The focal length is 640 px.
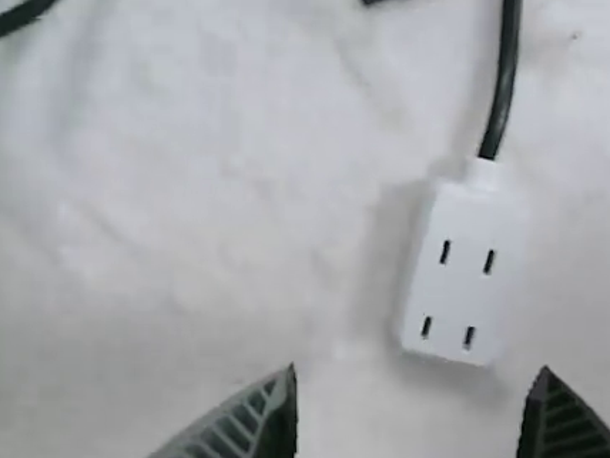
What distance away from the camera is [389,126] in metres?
0.183

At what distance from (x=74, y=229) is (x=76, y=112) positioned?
35mm

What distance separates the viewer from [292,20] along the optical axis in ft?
0.593

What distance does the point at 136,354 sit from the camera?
0.205 m

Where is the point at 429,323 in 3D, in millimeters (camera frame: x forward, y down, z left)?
(184, 27, -36)

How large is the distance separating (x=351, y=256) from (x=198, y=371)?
6.2 centimetres

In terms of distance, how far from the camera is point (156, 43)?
0.186 metres

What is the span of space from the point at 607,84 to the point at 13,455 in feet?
0.713

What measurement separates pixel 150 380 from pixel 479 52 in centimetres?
14.0

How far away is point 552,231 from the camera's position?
182 millimetres

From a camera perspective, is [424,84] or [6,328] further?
[6,328]

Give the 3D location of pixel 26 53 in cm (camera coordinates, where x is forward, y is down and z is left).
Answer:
(19.1, -5.0, 7.9)

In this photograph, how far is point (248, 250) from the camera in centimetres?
19.5

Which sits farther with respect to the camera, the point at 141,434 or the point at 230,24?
the point at 141,434

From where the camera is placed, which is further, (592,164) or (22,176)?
(22,176)

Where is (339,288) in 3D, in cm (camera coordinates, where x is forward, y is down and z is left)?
(19.3, 1.8, -1.1)

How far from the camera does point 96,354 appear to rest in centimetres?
20.7

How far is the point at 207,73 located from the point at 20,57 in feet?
0.177

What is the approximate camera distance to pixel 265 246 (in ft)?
0.636

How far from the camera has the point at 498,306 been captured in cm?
18.2

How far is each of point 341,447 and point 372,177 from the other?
8.6cm
